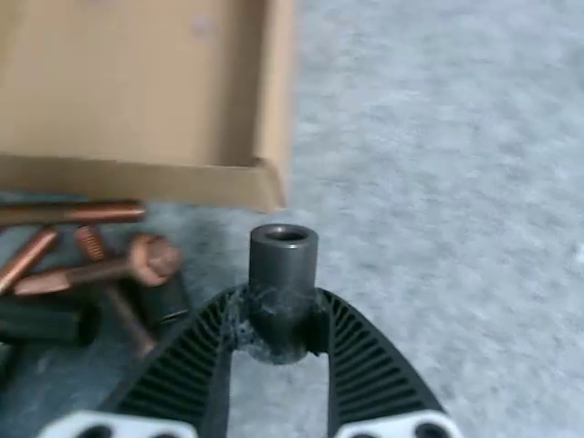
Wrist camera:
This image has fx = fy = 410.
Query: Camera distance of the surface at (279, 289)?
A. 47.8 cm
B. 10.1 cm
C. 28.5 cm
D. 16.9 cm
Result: B.
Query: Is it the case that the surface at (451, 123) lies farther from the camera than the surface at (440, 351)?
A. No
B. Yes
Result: B.
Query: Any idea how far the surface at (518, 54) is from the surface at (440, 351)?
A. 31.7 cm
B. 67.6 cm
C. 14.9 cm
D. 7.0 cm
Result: C.
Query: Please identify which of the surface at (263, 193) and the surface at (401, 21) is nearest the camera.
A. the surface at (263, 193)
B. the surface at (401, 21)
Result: A.
